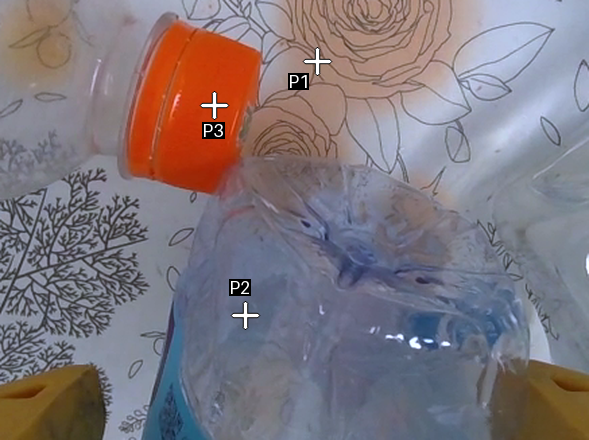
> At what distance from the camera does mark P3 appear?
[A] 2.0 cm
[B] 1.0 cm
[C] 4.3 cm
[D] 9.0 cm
[D]
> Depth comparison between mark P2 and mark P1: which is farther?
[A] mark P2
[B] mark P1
[B]
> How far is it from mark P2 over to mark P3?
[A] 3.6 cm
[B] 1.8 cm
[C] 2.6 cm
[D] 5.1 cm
[A]
